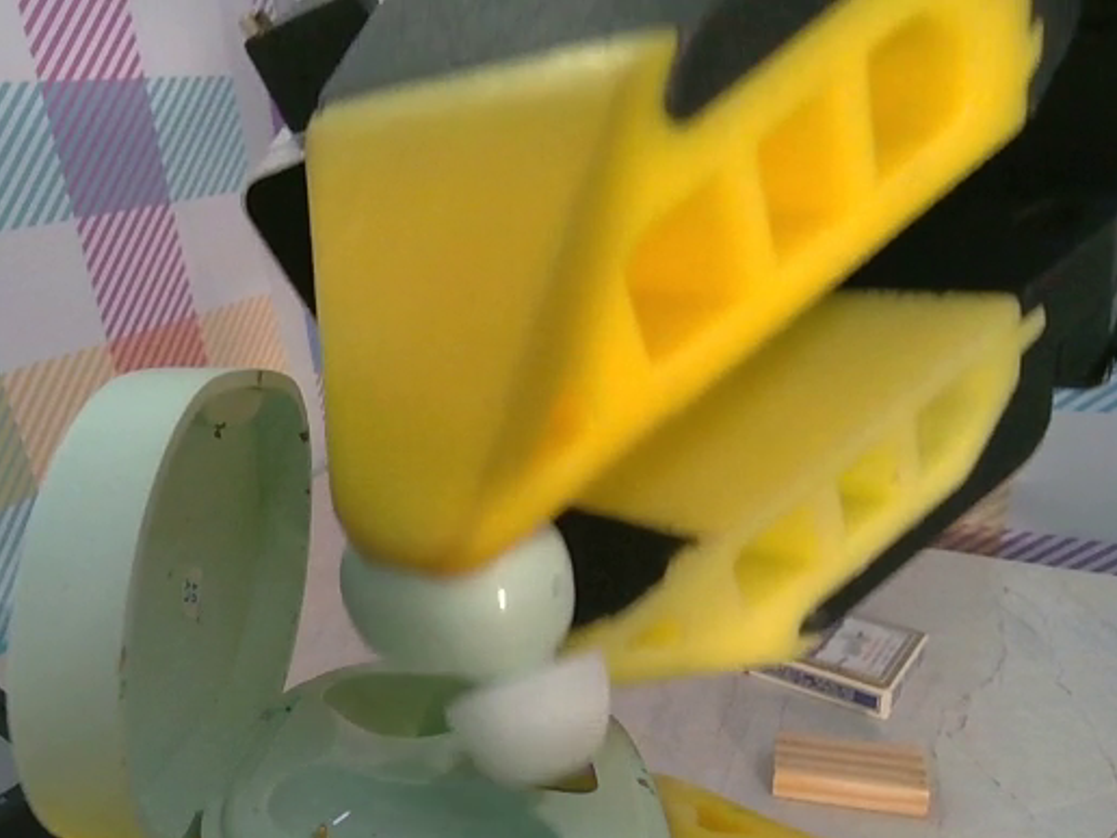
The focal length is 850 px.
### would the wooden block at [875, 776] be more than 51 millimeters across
no

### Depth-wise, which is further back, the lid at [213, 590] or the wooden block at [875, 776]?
the wooden block

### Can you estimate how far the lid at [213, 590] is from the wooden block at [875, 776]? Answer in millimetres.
approx. 357 millimeters

